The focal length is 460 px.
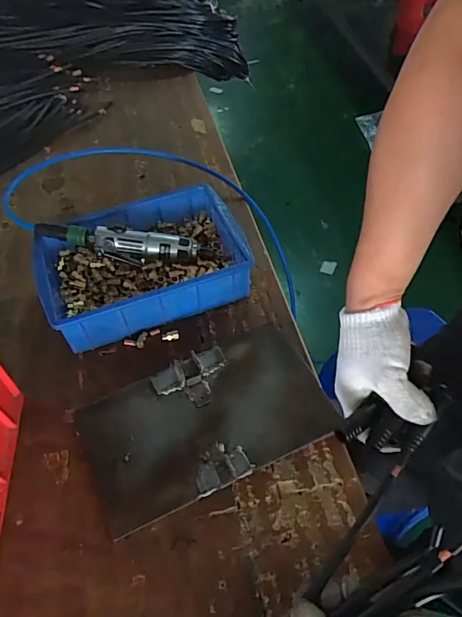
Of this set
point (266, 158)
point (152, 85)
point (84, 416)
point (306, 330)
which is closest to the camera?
point (84, 416)

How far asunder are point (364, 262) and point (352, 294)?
0.03 meters

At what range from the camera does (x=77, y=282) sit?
0.70 meters

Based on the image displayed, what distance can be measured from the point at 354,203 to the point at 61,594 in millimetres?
1795

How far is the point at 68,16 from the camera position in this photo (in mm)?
1148

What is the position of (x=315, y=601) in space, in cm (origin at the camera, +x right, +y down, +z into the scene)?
(7.1, 24.6, 38.7)

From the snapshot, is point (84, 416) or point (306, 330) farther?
point (306, 330)

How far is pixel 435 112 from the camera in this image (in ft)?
1.25

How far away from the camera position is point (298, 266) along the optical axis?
1749mm

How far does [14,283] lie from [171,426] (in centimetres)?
36.9

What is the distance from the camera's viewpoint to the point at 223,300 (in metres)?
0.69

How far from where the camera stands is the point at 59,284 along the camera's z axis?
2.245ft

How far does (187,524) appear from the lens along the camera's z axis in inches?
20.06

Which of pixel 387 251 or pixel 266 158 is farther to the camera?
pixel 266 158

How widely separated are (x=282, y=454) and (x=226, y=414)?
84 mm

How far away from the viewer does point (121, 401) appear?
587 mm

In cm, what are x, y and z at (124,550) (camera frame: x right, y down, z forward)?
(-11.5, 26.2, 49.8)

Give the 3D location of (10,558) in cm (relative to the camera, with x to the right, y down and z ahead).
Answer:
(-23.8, 26.9, 49.7)

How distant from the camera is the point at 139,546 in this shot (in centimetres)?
50.0

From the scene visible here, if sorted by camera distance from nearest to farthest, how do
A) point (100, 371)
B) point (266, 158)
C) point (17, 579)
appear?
point (17, 579) < point (100, 371) < point (266, 158)

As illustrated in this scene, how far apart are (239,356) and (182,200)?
0.936 feet

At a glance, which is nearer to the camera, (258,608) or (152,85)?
(258,608)

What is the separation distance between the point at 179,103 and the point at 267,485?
34.35 inches
